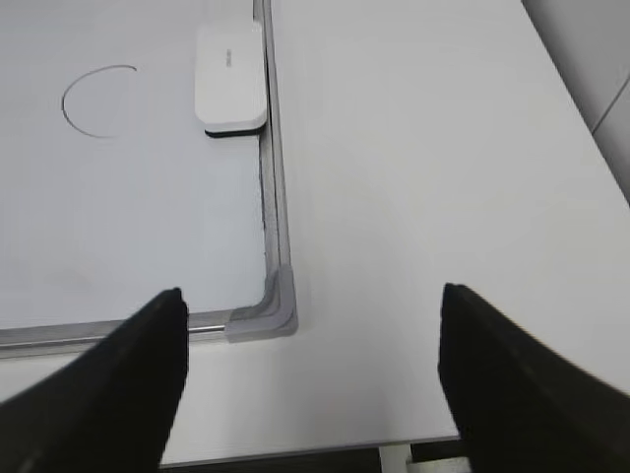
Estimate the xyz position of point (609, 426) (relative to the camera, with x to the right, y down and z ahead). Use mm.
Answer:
(39, 28, 65)

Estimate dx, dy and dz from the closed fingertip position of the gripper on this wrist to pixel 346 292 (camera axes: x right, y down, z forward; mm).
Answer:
(23, 28, 228)

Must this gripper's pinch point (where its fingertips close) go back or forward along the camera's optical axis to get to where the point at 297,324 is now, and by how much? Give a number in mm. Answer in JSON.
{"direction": "forward", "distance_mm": 213}

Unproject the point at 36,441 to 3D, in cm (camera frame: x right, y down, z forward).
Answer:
(-3.6, 2.9, 6.2)

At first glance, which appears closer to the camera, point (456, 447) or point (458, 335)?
point (458, 335)

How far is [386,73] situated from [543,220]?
205 millimetres

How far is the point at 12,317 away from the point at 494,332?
13.39 inches

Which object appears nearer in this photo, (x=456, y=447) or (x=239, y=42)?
(x=456, y=447)

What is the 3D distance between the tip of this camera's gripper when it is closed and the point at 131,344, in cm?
4.6

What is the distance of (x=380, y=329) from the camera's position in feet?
1.095

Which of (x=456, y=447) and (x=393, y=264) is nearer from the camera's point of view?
(x=456, y=447)

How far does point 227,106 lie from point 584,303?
313mm

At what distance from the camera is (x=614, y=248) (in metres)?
0.369

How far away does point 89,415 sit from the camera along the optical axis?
0.070 metres

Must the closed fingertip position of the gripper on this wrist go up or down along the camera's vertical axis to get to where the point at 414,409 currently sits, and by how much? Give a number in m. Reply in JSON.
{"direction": "down", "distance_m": 0.094}

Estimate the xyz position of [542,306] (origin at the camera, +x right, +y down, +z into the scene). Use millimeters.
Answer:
(159, 62, 343)

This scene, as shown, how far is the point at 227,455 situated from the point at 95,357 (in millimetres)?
237

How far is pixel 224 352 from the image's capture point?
1.066ft

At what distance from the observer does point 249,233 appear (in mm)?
368

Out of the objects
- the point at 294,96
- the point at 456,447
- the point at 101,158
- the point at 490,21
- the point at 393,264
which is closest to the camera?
the point at 456,447

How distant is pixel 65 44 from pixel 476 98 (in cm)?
41.0

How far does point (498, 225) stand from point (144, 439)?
1.114 feet

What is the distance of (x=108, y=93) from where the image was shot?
0.451 m

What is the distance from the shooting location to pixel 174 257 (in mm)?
356

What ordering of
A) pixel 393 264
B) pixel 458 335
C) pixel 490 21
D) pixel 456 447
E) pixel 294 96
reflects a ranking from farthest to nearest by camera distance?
pixel 490 21, pixel 294 96, pixel 393 264, pixel 456 447, pixel 458 335

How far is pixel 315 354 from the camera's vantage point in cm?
32.4

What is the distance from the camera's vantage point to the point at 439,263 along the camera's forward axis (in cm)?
36.2
